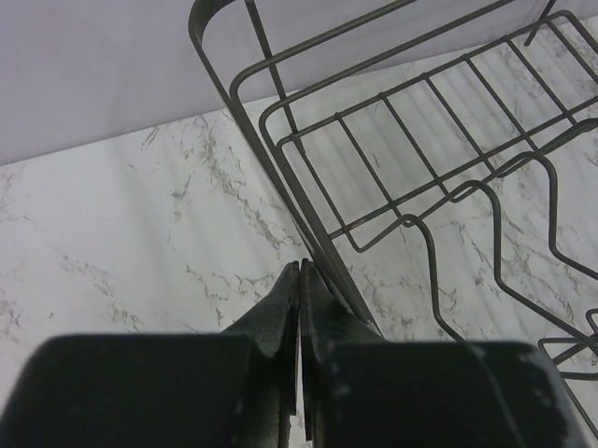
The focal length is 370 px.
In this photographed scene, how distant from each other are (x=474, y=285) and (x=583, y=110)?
141mm

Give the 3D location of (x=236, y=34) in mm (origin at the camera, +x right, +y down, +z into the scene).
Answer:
(-36, -103, 195)

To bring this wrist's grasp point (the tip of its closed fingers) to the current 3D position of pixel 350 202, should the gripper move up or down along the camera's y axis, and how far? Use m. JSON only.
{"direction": "up", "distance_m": 0.033}

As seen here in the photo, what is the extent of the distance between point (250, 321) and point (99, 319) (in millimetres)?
166

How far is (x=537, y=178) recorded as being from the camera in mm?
228

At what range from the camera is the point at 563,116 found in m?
0.23

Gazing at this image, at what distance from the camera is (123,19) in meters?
0.16

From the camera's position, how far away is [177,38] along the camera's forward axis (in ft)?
0.59

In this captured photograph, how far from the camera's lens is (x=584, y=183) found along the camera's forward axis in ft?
0.74

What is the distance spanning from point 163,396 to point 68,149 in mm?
255

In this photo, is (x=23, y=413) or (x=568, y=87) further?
(x=568, y=87)

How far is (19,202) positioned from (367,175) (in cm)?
21.8

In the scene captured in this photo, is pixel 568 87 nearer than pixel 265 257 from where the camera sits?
No

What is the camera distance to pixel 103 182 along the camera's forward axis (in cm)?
22.9

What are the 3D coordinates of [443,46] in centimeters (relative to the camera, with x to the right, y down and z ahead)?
(9.4, -12.1, 24.5)

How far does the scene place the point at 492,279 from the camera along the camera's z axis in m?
0.21

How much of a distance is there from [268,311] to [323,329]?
0.02m

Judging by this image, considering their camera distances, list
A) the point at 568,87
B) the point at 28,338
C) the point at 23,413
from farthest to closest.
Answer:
the point at 568,87, the point at 28,338, the point at 23,413

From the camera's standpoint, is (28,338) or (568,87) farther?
(568,87)

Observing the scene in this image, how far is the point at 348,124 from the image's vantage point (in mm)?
237

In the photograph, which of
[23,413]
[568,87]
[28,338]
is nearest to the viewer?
[23,413]

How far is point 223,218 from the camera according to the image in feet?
0.73

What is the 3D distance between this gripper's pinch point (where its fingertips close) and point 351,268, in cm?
7.4

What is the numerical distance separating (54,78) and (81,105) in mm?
24

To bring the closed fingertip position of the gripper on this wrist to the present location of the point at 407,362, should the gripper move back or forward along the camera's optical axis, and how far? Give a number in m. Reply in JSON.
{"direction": "back", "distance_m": 0.117}

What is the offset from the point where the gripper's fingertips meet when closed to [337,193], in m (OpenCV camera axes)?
(0.022, -0.038, 0.077)

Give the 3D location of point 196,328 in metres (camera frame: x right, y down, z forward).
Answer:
(-0.062, 0.059, 0.209)
